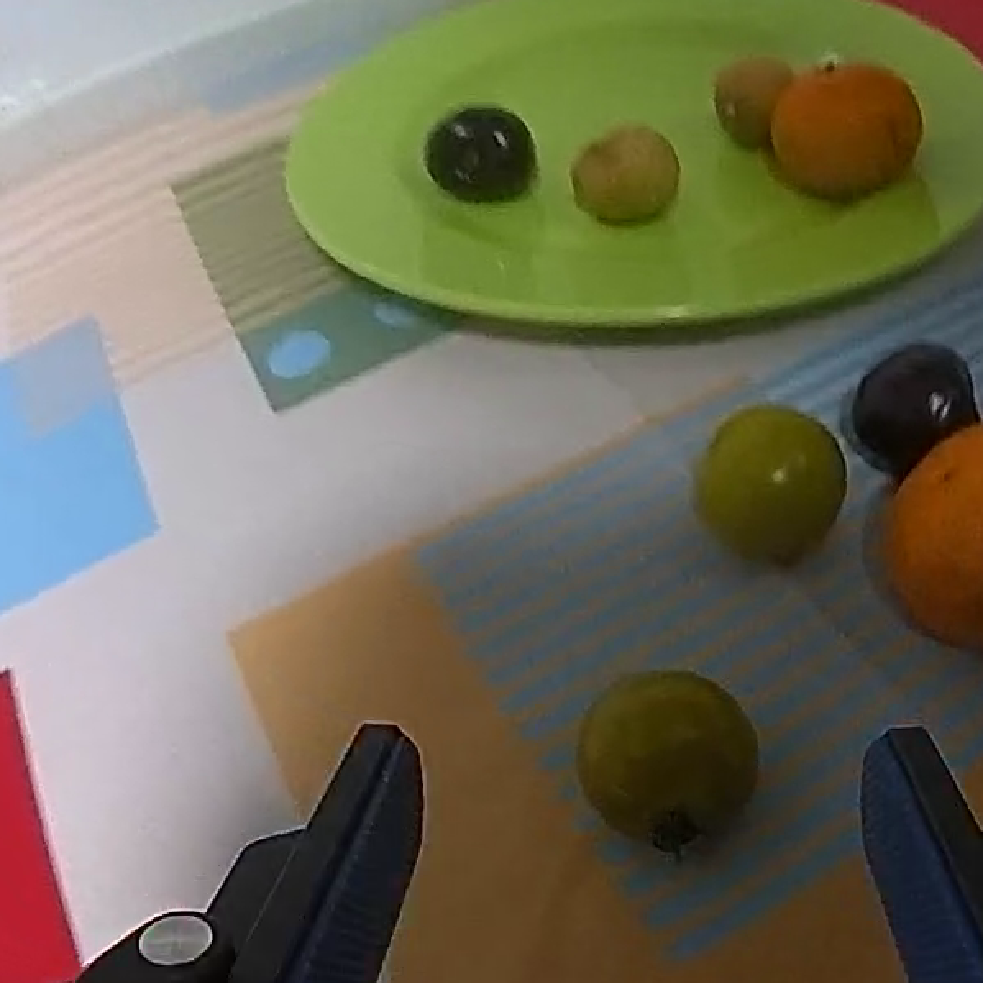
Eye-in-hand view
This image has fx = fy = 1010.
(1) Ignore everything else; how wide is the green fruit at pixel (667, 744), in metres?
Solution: 0.027 m
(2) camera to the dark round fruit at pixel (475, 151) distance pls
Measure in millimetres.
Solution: 260 mm
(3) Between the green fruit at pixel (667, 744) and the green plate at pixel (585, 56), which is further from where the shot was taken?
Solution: the green plate
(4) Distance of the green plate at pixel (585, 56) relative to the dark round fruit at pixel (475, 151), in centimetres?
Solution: 9.9 cm
